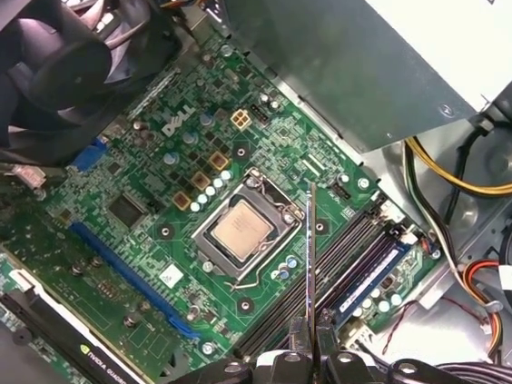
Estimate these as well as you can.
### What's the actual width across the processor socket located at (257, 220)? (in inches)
Looks like 2.6 in.

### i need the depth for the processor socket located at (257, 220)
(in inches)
Around 9.6 in.

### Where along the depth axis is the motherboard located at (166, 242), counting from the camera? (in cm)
24.7 cm.

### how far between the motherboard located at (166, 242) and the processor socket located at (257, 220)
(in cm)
Around 6.5 cm.

